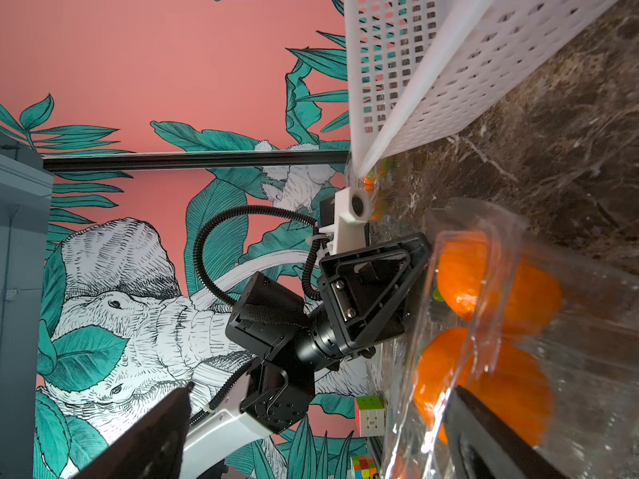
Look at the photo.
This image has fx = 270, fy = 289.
Sideways, where's the white perforated basket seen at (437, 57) compared to the fingertips, in centimetres? A rough figure will do.
Answer:
5 to the right
Going 2.8 centimetres along the direction the fingers point: short of the white perforated basket still?
Answer:
yes
